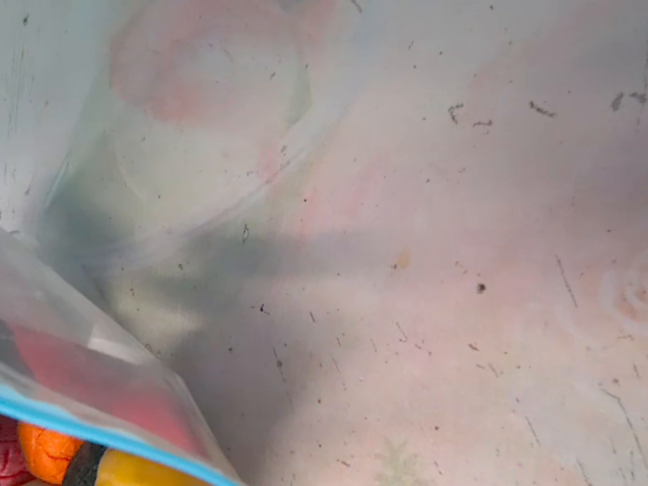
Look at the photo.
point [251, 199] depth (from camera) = 0.277 m
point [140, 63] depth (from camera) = 0.340 m
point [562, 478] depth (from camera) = 0.188 m
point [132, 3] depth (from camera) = 0.350 m
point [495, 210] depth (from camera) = 0.214 m
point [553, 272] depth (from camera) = 0.201 m
